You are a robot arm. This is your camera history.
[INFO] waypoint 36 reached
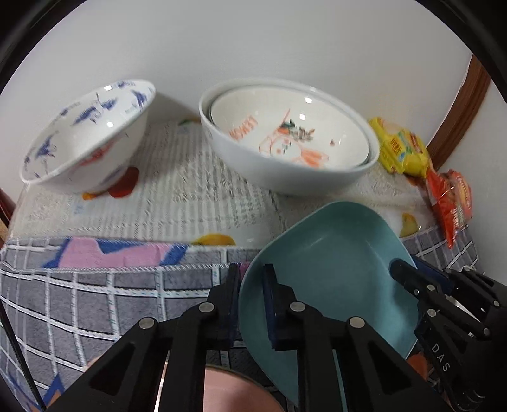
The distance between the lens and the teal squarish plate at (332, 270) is 5.4 inches.
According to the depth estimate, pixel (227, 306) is 3.2 inches from the camera.
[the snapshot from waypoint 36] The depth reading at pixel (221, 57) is 7.6 inches.
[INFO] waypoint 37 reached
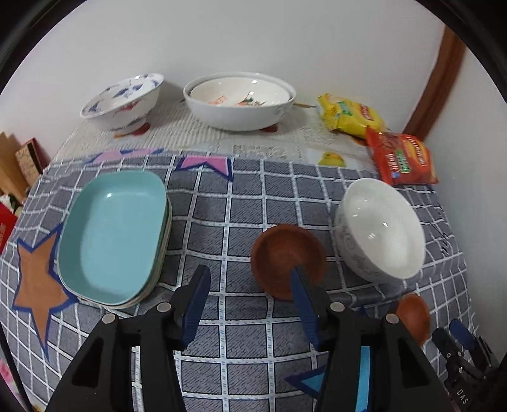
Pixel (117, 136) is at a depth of 11.6 inches.
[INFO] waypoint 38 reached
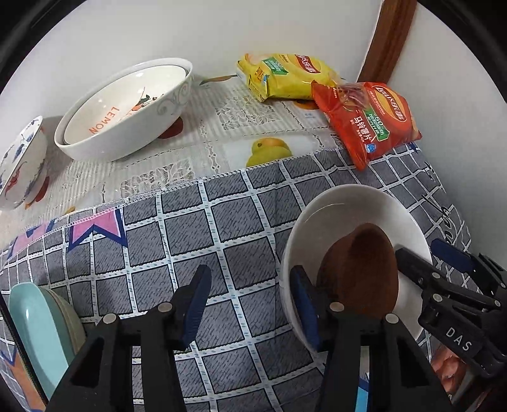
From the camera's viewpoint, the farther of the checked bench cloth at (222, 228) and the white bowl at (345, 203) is the checked bench cloth.
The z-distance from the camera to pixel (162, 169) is 7.0 inches.
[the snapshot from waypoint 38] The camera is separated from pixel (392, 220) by 4.8 inches.
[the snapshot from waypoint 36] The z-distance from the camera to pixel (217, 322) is 2.9 inches.
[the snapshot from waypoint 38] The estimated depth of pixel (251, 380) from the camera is 4.4 inches.
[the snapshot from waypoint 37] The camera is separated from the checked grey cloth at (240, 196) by 9.3 inches.
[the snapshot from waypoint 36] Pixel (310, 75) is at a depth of 9.0 inches.
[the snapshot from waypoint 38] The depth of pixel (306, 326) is 3.0 inches.
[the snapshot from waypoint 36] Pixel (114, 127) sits 7.8 inches from the camera.
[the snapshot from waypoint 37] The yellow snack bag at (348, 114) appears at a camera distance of 12.1 inches.
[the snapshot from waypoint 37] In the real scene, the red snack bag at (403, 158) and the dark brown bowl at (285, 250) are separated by 11.1 inches, point to point.
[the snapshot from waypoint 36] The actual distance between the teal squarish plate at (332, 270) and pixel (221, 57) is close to 11.1 inches.
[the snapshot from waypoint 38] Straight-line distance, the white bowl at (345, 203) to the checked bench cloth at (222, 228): 3.9 inches.
